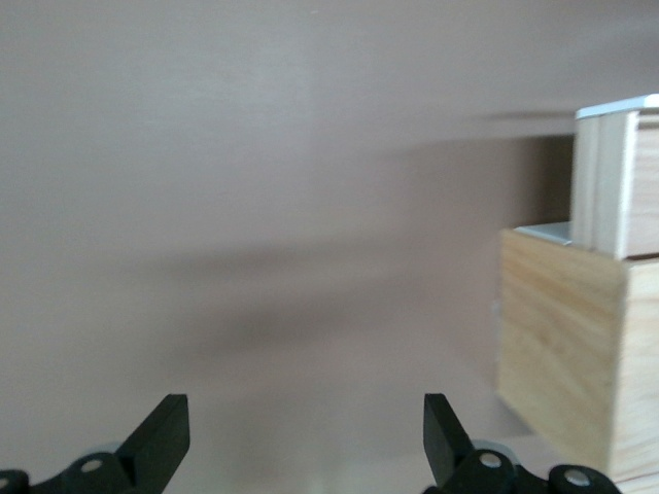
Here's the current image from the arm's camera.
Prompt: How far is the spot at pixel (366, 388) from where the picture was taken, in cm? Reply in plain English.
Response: The camera is separated from the spot at pixel (366, 388) by 58.2 cm.

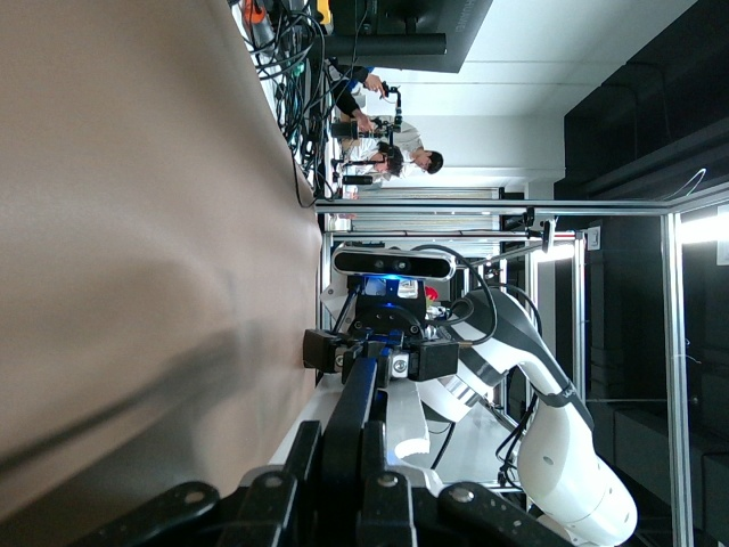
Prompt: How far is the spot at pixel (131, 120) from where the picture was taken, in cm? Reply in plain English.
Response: The camera is separated from the spot at pixel (131, 120) by 30.5 cm.

